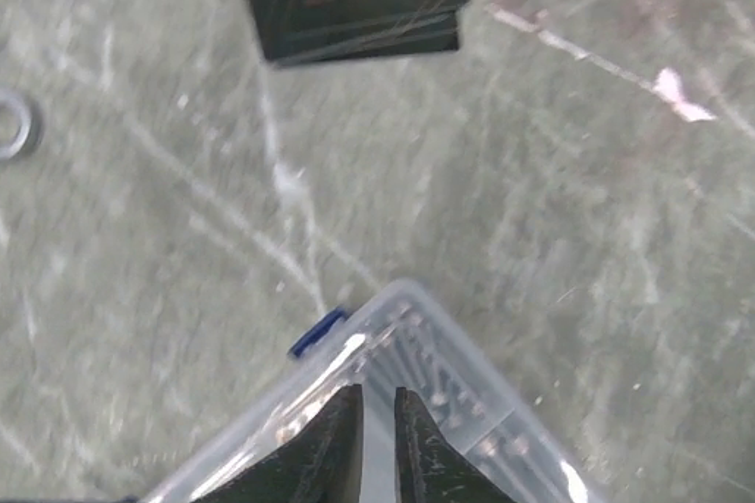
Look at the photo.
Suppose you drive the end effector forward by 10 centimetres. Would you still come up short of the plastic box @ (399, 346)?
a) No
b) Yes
a
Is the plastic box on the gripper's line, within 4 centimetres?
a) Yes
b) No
b
